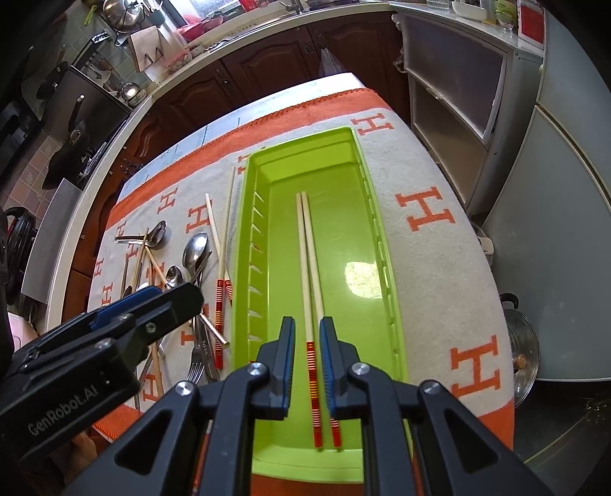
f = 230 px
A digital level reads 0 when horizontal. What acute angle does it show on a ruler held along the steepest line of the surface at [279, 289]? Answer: ~1 degree
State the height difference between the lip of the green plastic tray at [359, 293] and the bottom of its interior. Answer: ~4cm
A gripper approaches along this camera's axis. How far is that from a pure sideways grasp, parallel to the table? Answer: ~58 degrees
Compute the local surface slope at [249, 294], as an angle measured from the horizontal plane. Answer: ~83 degrees
